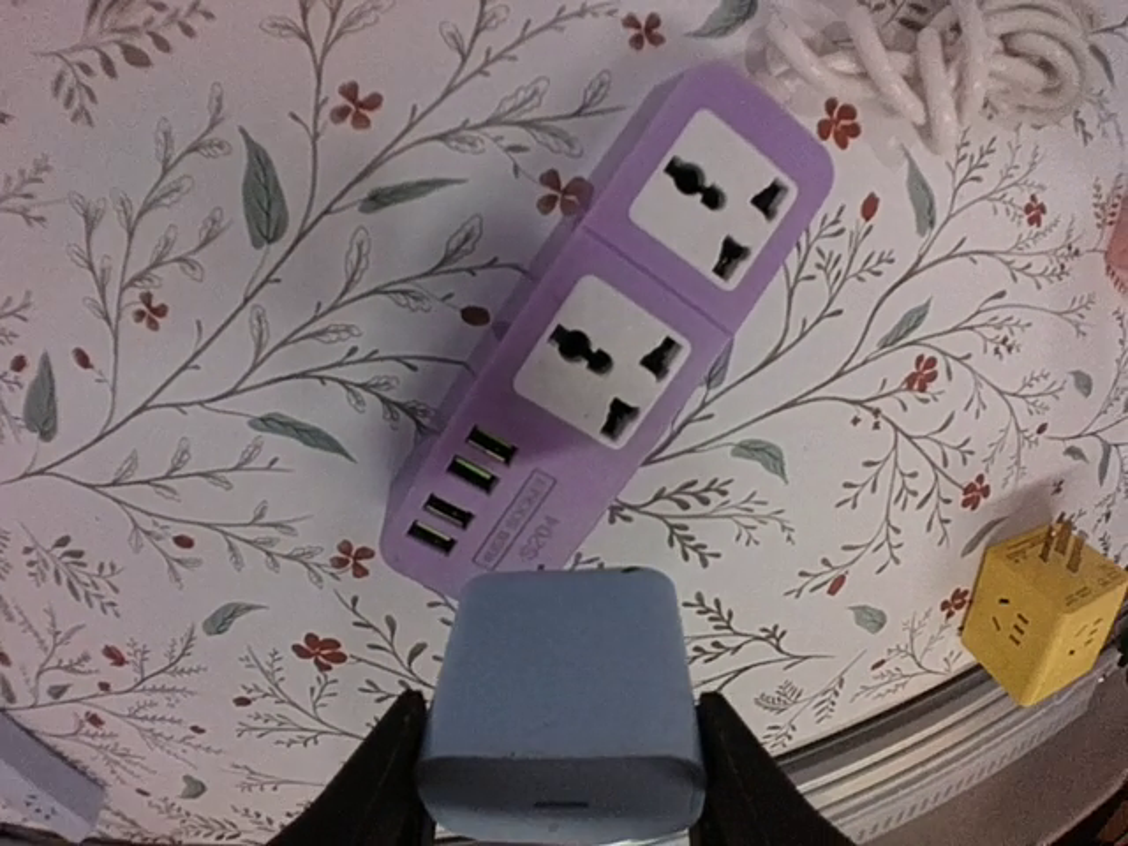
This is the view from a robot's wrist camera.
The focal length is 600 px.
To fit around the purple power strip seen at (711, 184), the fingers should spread 1.9 inches.
